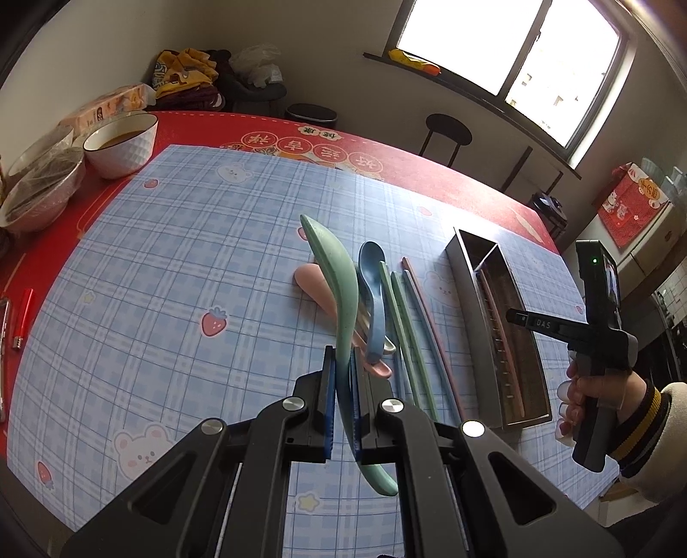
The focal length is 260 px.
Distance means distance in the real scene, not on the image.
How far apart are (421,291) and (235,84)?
0.996 metres

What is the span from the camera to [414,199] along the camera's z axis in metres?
0.444

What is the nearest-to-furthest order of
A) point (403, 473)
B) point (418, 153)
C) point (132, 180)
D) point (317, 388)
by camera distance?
point (403, 473)
point (317, 388)
point (132, 180)
point (418, 153)

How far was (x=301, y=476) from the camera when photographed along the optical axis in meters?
0.165

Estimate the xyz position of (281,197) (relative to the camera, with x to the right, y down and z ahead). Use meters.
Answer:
(-0.084, -0.123, 0.350)

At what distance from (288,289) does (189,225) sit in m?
0.155

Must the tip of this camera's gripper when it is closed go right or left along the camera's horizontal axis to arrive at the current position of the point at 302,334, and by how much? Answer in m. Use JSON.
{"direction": "left", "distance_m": 0.036}

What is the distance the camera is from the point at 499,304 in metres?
0.337

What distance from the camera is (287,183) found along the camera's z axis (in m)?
0.374

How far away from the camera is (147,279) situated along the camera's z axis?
0.224 metres

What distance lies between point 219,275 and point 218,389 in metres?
0.117

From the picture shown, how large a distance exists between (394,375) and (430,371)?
4.2 cm

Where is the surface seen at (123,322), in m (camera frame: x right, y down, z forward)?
(-0.211, 0.036, 0.190)

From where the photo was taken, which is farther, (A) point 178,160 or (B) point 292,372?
(A) point 178,160

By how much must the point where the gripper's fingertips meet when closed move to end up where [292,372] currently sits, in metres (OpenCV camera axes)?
(-0.042, 0.040, 0.086)

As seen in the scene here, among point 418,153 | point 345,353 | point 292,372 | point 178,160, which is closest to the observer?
point 345,353

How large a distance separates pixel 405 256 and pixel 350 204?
4.52 inches

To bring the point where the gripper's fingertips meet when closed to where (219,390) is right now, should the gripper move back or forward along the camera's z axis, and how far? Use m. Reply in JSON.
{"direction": "forward", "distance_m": 0.059}

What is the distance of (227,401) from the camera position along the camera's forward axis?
18.6cm

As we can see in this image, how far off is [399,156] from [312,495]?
0.626 meters

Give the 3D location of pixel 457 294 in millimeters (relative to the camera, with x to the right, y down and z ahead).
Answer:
(155, 12, 327)

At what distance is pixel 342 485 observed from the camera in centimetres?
16.8

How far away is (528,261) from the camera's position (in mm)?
450

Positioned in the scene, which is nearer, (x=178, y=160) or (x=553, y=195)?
(x=178, y=160)

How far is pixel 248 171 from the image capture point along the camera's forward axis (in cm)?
37.2

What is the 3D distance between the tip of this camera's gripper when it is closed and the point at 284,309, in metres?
0.133

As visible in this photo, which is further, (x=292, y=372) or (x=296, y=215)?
(x=296, y=215)
